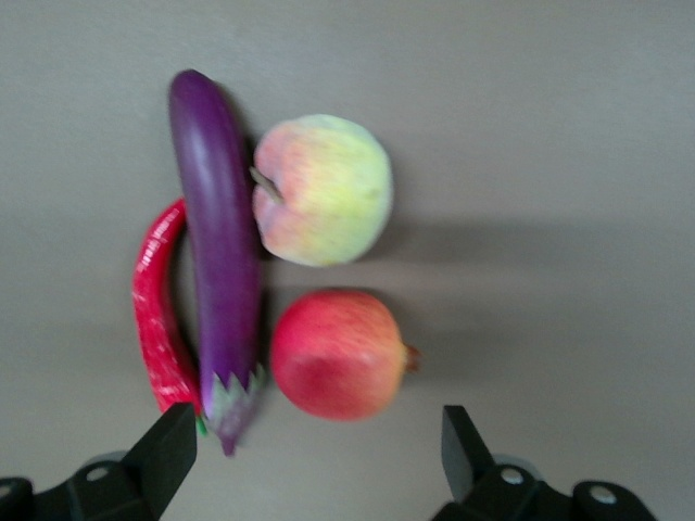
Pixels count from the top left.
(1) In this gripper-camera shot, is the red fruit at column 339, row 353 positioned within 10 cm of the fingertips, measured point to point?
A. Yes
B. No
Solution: A. Yes
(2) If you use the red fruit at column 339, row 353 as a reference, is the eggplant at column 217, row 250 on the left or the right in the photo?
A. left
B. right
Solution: A. left
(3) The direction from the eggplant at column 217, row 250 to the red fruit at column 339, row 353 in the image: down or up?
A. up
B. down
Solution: B. down
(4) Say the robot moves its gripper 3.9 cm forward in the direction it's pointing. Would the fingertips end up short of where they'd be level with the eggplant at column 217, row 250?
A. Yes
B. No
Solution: A. Yes
